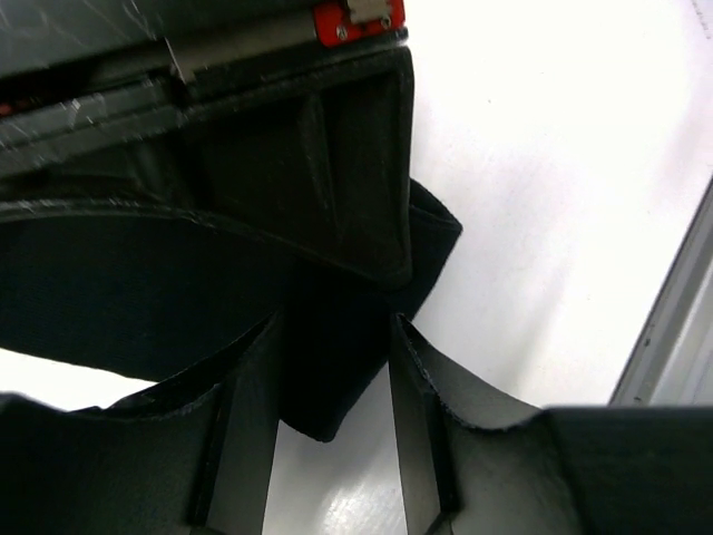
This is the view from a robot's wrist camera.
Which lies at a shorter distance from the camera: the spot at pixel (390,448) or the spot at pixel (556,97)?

the spot at pixel (390,448)

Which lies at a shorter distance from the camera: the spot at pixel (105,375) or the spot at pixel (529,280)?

the spot at pixel (105,375)

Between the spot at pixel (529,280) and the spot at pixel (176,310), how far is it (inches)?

roughly 5.6in

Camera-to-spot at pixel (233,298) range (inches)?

roughly 6.3in

